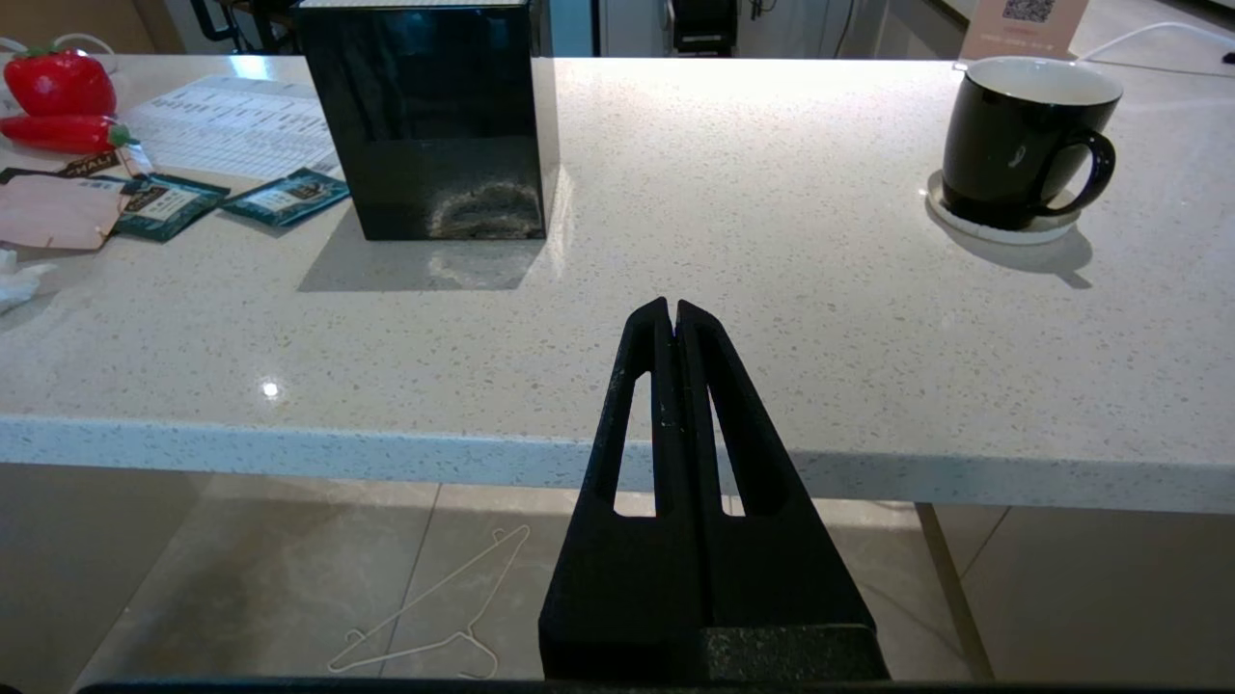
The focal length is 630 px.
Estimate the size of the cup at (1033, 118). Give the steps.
Actual size ≈ 12.1 cm
Endpoints: (1021, 228), (1041, 59)
Size in the image = sqrt((1041 - 1021)^2 + (228 - 59)^2) = 170 px
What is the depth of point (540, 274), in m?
0.427
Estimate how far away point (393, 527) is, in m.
1.302
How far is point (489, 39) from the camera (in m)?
0.364
